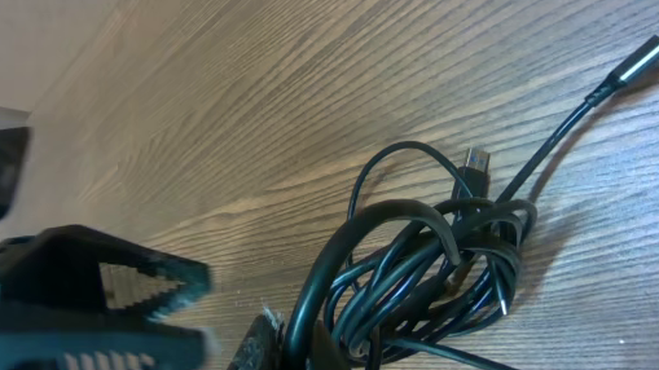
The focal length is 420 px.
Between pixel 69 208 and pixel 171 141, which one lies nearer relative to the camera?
pixel 171 141

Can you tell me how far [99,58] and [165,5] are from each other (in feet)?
0.671

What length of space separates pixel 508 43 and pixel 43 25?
0.697m

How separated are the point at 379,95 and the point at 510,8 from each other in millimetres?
97

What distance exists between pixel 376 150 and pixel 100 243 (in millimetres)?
189

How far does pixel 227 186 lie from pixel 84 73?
1.526ft

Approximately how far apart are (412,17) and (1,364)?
294 millimetres

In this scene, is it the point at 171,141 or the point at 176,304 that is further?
the point at 171,141

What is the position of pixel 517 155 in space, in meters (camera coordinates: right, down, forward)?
(0.107, -0.017, 0.247)

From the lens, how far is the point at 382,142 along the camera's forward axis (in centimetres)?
30.4

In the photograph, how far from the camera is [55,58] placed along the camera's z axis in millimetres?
711

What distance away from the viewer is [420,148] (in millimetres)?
283

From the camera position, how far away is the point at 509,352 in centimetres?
24.0

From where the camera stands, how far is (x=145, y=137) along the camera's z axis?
528 millimetres

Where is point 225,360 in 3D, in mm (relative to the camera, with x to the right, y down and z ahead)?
(-98, 165, 389)

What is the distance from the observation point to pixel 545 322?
0.756 ft

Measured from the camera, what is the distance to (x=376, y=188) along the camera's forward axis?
30.4 centimetres

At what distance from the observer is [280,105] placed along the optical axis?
374mm

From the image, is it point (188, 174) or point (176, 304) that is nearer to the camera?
point (176, 304)

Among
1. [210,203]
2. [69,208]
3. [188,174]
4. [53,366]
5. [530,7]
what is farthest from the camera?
[69,208]

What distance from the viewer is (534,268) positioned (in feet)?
0.776

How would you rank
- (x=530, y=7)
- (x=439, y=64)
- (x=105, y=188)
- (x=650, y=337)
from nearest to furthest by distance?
(x=650, y=337) → (x=530, y=7) → (x=439, y=64) → (x=105, y=188)

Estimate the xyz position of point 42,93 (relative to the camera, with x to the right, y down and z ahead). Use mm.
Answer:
(-582, -185, 807)
